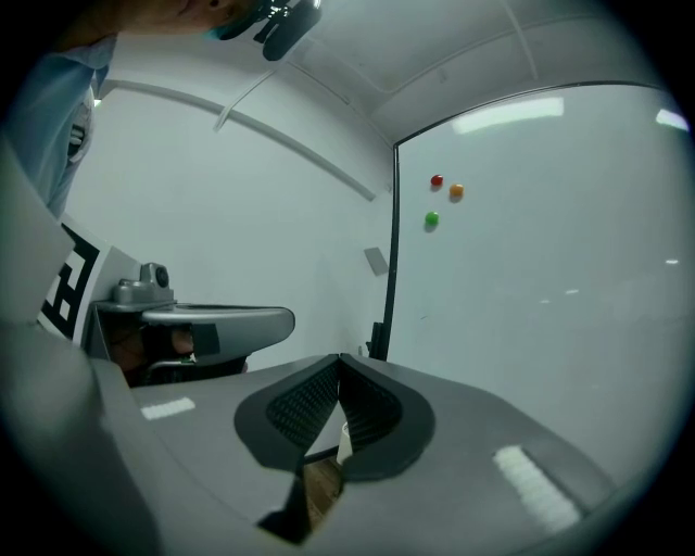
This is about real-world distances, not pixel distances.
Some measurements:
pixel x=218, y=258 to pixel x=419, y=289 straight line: 80.1 centimeters
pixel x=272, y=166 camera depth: 82.0 centimeters
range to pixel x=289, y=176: 88.8 centimeters
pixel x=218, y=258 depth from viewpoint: 63.4 centimeters
